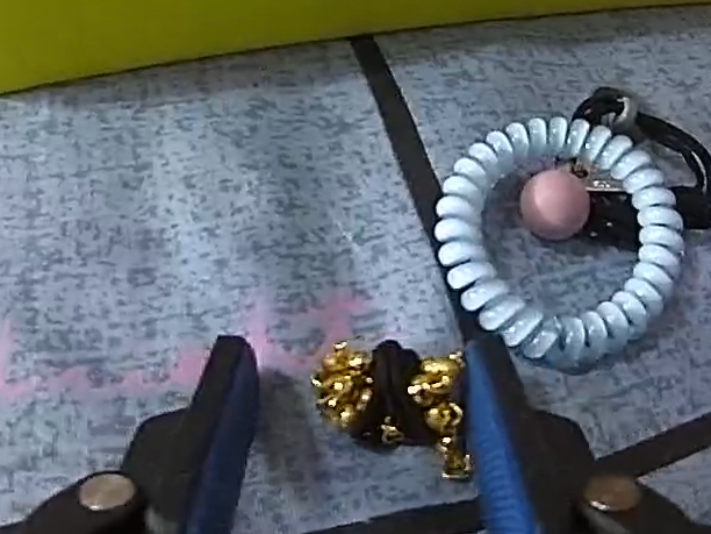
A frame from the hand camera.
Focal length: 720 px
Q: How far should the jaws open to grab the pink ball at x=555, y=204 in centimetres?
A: 1.5 centimetres
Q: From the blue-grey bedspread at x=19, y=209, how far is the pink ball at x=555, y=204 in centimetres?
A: 11.5 centimetres
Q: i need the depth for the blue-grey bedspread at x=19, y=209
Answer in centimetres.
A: 14.4 centimetres
